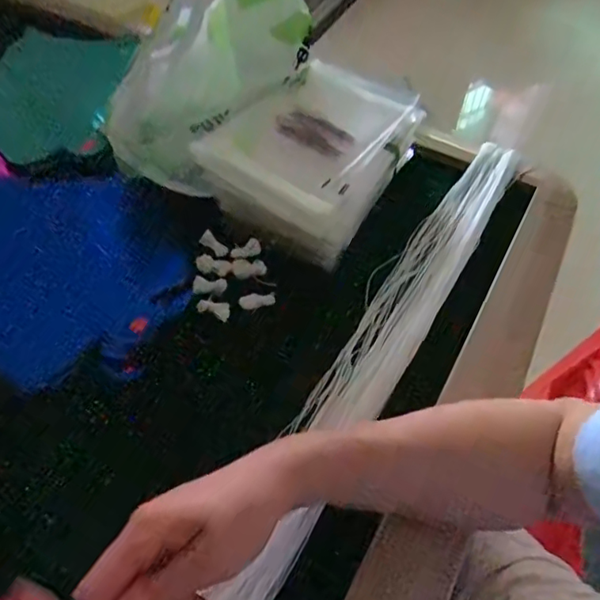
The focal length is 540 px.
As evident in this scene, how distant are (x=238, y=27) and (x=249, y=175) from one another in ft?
0.606

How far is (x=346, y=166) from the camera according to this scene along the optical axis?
19.96 inches

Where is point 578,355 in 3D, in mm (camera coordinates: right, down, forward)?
(484, 96, 942)

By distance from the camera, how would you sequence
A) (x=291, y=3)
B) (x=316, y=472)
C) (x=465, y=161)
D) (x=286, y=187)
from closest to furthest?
(x=316, y=472) → (x=286, y=187) → (x=291, y=3) → (x=465, y=161)

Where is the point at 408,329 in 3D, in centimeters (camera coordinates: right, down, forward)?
(10.4, 2.8, 51.7)

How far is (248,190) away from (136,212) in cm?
11.5

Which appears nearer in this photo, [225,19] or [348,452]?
[348,452]

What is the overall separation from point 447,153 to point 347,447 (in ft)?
1.358

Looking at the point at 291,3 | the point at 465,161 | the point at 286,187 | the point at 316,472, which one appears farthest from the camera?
the point at 465,161

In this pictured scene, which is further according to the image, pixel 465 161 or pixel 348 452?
pixel 465 161

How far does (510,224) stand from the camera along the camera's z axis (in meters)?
0.636

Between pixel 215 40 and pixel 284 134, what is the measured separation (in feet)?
0.490

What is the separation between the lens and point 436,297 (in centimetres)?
54.0

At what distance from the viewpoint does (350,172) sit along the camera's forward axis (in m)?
0.503

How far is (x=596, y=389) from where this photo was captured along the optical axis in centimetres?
93.0

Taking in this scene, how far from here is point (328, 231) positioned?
49.8 cm

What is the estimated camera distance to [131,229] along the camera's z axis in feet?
1.732

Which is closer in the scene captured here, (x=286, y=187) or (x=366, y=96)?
(x=286, y=187)

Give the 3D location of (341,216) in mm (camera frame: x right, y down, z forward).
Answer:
(38, -76, 494)

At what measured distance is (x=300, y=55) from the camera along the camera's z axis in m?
0.579

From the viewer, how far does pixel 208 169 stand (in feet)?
1.646

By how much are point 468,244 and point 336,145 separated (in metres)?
0.176

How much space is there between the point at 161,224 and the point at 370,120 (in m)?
0.241
